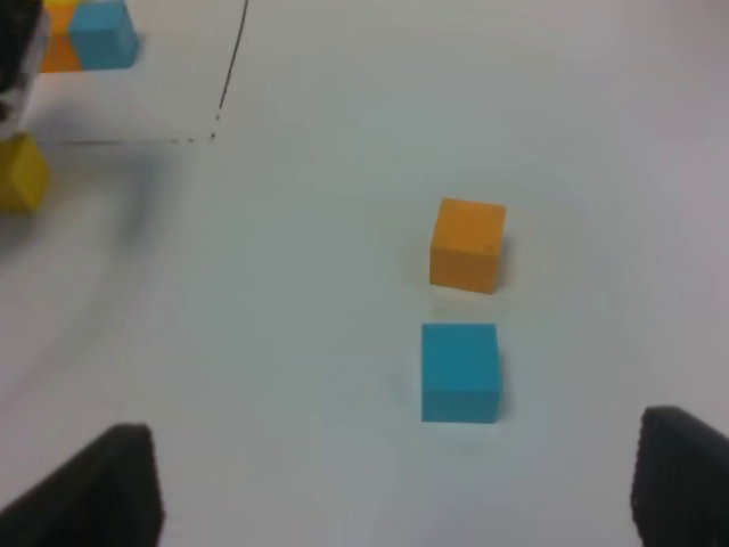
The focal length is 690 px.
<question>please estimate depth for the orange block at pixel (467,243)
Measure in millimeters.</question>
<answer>Approximately 413 mm.</answer>
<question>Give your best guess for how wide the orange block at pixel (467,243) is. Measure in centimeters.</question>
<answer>Approximately 4.2 cm.</answer>
